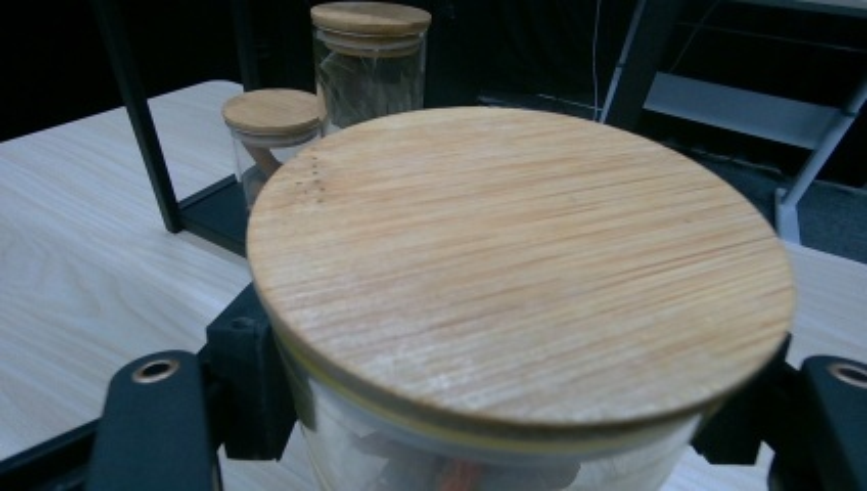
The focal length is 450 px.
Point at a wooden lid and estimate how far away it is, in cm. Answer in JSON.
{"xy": [518, 277], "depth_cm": 6.2}
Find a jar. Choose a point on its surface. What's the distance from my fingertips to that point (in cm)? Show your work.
Where the fingertips would meet: at (467, 279), depth ≈ 11.2 cm
Jar: at (369, 33), depth ≈ 22.7 cm
Forward = object depth - fingertip depth = 22.7 - 11.2 = 11.5 cm
Right of the fingertips ≈ -4.1 cm
Down from the fingertips ≈ -11.8 cm
Total distance = √(forward² + right² + down²) = √(11.5² + (-4.1)² + (-11.8)²) = 17.0 cm
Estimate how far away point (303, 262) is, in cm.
6.3
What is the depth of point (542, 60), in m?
2.075
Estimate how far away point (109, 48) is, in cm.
26.5
